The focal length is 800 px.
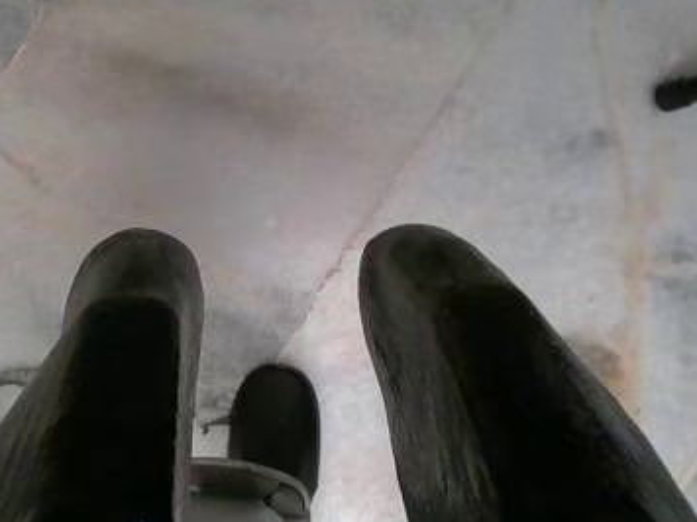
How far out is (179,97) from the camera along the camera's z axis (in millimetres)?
645

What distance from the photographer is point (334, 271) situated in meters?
0.651

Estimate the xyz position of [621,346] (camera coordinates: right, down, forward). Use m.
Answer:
(0.218, 0.069, 0.675)

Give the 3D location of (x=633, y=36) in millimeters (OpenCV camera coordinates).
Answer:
(233, -186, 677)

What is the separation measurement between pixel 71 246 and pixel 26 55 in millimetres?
168

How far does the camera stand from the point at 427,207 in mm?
658

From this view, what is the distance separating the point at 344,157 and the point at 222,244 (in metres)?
0.123

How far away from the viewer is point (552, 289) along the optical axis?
0.669 meters

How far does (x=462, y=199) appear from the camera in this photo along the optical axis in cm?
66.2

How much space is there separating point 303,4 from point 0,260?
33.2cm

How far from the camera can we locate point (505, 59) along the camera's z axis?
2.188ft

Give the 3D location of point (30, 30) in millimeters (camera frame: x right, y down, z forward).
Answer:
(-270, -196, 637)

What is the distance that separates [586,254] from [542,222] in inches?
1.70

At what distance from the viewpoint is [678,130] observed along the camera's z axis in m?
0.680

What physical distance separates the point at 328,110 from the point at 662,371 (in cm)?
34.3

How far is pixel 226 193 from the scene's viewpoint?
646 millimetres

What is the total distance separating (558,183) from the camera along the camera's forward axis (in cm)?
67.0
